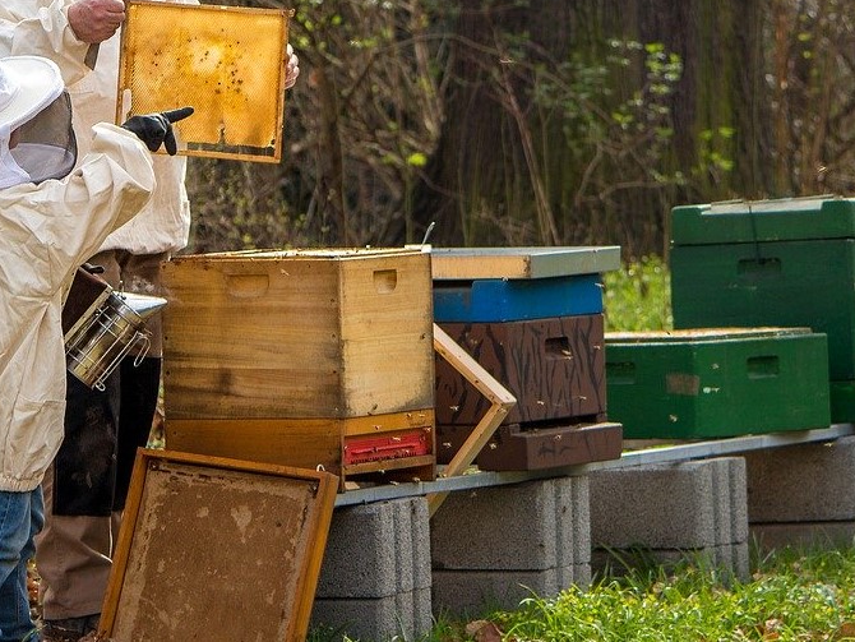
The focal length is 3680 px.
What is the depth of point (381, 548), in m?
8.734
